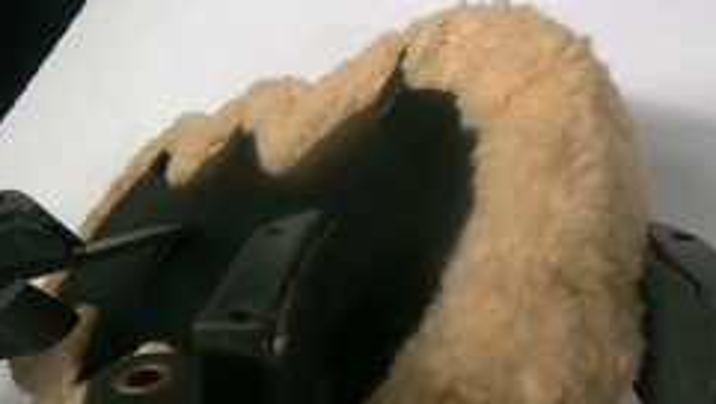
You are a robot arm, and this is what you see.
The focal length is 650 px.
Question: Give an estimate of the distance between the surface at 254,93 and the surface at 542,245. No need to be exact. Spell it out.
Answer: Thirteen centimetres.

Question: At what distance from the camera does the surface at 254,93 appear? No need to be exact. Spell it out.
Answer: Twenty-one centimetres.

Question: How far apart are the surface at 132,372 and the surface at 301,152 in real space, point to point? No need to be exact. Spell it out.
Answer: Ten centimetres.

